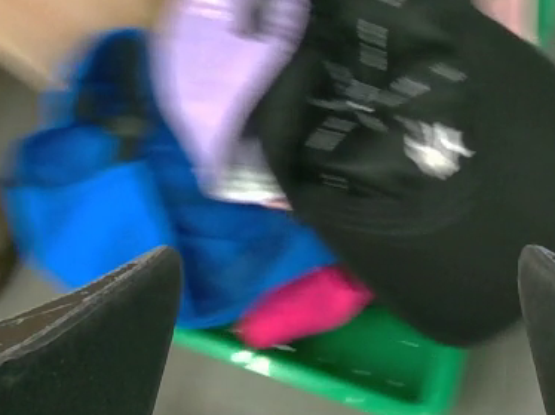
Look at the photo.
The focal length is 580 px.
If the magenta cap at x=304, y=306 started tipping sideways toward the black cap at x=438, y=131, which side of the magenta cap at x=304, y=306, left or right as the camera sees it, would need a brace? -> right
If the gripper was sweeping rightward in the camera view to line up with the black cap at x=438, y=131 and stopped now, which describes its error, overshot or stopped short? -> stopped short
